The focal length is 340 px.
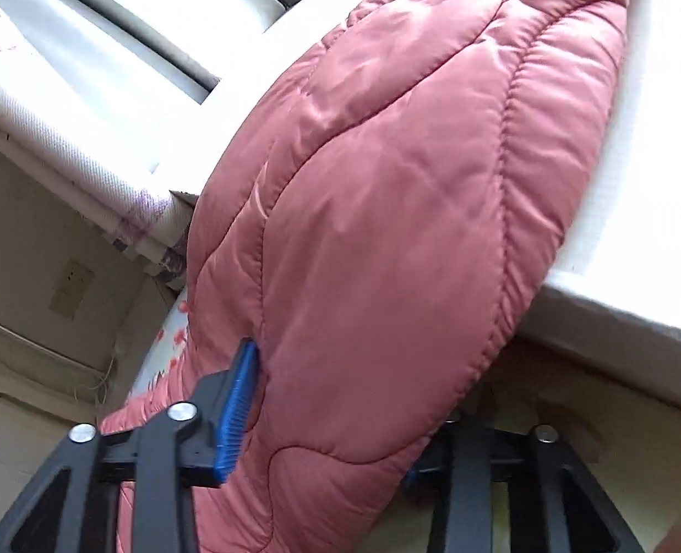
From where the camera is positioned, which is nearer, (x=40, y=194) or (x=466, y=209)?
(x=466, y=209)

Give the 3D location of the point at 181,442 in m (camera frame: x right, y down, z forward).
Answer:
(-0.035, 0.038, 0.065)

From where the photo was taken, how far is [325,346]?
0.082 metres

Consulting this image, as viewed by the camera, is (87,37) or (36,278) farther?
(36,278)

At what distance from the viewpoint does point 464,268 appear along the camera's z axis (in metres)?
0.061

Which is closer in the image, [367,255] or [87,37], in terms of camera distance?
[367,255]

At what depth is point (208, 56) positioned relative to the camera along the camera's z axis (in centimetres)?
49.2

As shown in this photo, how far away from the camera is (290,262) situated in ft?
0.312

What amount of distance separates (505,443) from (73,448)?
0.101 metres

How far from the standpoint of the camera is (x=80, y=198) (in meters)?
0.290

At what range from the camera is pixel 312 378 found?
85 millimetres

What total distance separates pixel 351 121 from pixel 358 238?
0.041 meters

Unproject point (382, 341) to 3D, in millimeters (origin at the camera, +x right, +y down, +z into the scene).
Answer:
(9, 14, 71)

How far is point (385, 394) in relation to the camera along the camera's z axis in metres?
0.069

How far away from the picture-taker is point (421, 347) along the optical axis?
65 mm

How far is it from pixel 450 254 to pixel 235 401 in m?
0.063

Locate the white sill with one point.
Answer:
(641,255)

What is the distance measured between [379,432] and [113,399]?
1011mm
